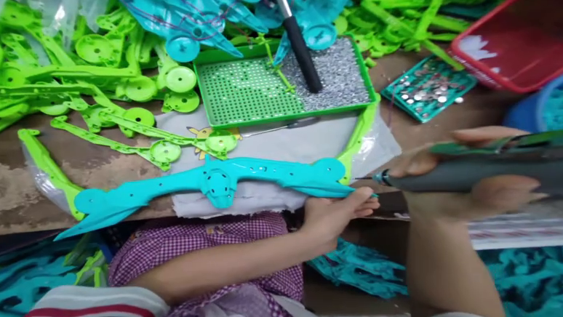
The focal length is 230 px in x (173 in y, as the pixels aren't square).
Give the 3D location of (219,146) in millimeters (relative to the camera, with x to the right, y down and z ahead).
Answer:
(-94, -24, 333)

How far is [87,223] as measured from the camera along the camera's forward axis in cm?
25.1

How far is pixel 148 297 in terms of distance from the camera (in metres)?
0.21

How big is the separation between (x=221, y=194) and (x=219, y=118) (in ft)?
0.49

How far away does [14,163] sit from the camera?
0.26 metres

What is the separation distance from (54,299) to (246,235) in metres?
0.30

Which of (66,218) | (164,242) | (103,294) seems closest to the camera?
(103,294)

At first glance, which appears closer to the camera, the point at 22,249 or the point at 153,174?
the point at 153,174

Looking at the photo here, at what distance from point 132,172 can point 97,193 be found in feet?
0.20

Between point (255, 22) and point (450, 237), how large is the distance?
0.38 metres

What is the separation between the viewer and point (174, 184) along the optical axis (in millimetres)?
289

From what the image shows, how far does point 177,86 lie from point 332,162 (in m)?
0.26

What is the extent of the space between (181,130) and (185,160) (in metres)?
0.06

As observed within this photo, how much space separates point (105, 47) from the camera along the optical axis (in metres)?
0.26

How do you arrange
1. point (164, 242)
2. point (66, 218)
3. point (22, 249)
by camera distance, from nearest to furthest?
point (66, 218)
point (164, 242)
point (22, 249)

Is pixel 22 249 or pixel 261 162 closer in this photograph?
pixel 261 162

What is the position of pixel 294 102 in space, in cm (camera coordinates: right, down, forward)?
(1.7, -11.3, 36.9)

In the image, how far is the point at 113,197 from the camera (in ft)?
0.87

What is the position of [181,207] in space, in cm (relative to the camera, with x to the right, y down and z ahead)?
(-14.7, 9.7, 31.1)

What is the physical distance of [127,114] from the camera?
0.969 feet

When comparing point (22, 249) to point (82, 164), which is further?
point (22, 249)

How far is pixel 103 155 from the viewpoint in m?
0.30

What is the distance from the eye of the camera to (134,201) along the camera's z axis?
27.1 cm
